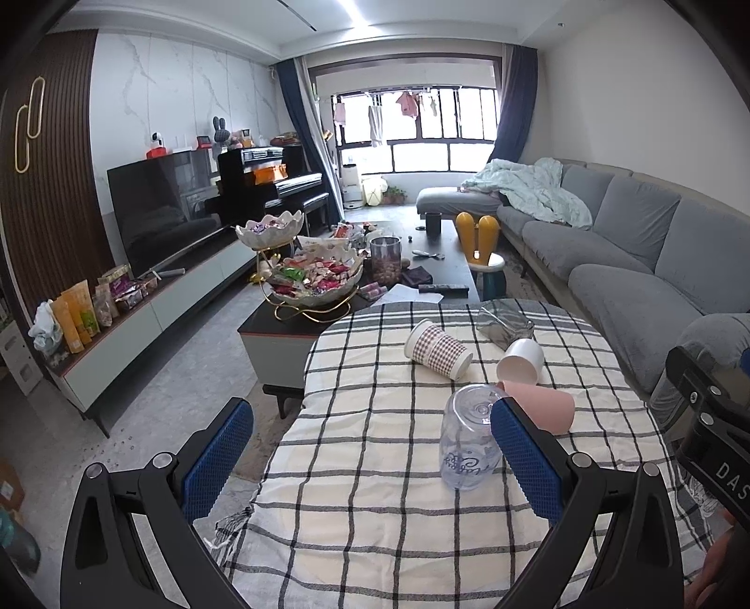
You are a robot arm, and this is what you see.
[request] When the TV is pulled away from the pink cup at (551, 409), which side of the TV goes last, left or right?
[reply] Right.
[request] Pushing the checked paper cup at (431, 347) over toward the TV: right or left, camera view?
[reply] Left.
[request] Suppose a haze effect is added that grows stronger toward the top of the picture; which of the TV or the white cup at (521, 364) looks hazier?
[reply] The TV.
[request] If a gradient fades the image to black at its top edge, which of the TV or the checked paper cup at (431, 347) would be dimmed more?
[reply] The TV.
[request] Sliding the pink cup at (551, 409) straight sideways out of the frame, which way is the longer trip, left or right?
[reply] Left.
